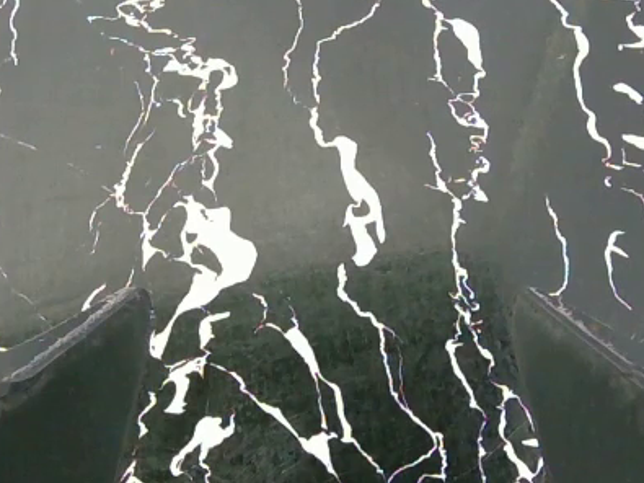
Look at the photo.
In this image, the depth of the spot at (204, 332) is roughly twenty-one centimetres.
The distance between the camera and the spot at (349, 57) comes out to twenty-five centimetres.
The camera sees the spot at (514, 75) at a depth of twenty-four centimetres.
Of the spot at (348, 438) and the spot at (286, 234), the one with the larger depth is the spot at (286, 234).
In camera coordinates, the spot at (341, 470) has a depth of nineteen centimetres.
Looking through the camera, the spot at (392, 232) is about twenty-two centimetres away.
The direct distance between the spot at (392, 232) and the spot at (514, 75) works out to eight centimetres.
